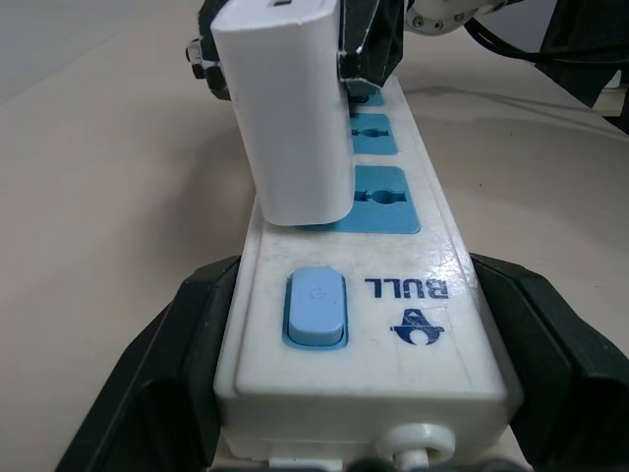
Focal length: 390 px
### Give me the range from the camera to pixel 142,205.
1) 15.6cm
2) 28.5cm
1)

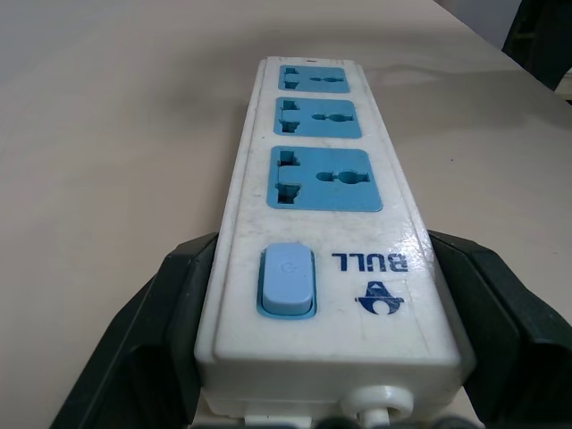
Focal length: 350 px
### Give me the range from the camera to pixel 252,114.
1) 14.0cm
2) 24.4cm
1)

